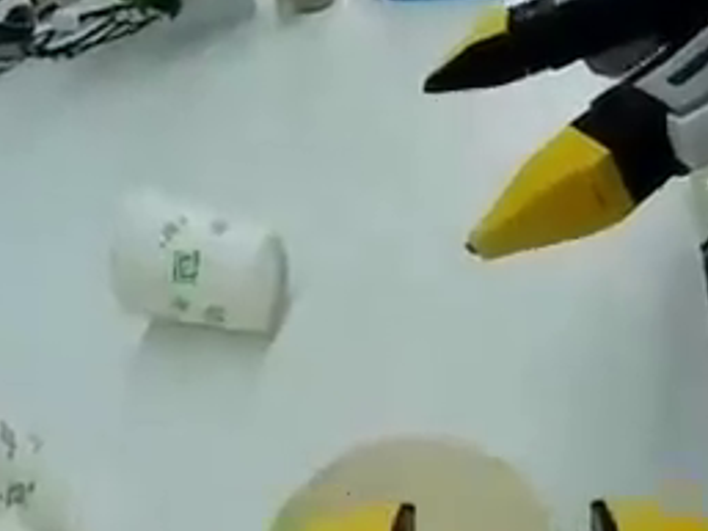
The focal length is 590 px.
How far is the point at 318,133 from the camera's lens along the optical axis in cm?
46.9

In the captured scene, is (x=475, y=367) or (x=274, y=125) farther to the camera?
(x=274, y=125)

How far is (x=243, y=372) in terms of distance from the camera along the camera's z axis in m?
0.303

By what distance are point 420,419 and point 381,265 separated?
0.108 m

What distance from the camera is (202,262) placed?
291 millimetres

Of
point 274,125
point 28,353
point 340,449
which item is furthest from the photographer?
point 274,125

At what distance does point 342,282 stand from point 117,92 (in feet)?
1.545

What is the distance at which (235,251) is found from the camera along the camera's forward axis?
294 mm

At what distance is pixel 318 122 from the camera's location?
1.589ft

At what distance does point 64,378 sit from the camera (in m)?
0.323

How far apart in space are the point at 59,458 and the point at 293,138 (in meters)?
0.304

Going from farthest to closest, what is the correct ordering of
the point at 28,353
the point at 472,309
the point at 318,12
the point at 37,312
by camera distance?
the point at 318,12 > the point at 37,312 > the point at 28,353 > the point at 472,309

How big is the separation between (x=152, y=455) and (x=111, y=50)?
2.311 ft

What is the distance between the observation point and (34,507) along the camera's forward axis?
22.8cm

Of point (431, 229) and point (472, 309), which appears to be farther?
point (431, 229)

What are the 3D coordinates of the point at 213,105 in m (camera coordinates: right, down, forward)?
(-0.144, -0.153, 0.551)

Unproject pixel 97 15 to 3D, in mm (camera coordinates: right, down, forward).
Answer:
(-516, -453, 965)

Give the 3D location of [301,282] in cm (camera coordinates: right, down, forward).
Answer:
(-3.1, 1.0, 34.6)

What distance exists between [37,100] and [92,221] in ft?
1.303

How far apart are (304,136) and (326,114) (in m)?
0.036

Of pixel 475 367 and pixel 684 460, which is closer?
pixel 684 460

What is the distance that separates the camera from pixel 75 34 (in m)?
0.897

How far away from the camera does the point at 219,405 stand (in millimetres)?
290
